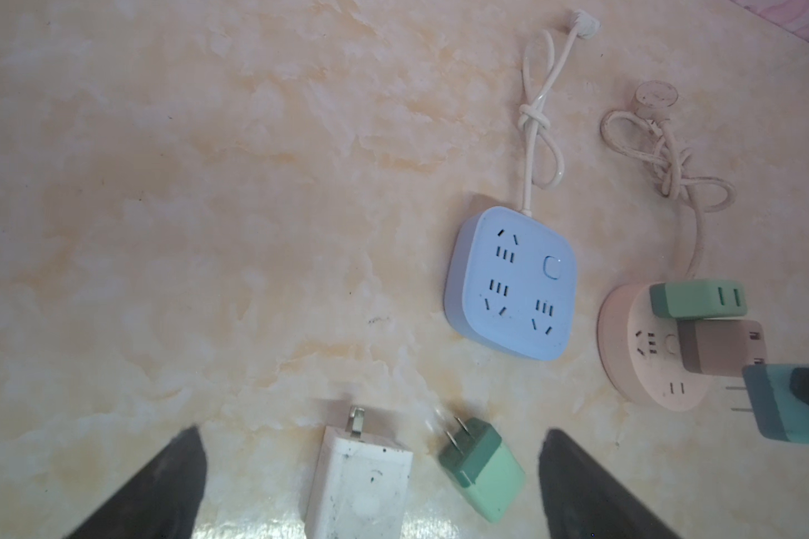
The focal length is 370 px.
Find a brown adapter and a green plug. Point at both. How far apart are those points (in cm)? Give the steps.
Brown adapter: at (722, 346), depth ≈ 29.1 cm
Green plug: at (481, 466), depth ≈ 24.9 cm
Gap across the image ≈ 21.1 cm
Depth gap = 29.1 - 24.9 = 4.2 cm
Distance = √(gap across the image² + depth gap²) = √(21.1² + 4.2²) = 21.5 cm
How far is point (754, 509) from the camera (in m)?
0.349
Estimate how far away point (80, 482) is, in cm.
20.4
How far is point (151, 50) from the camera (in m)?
0.261
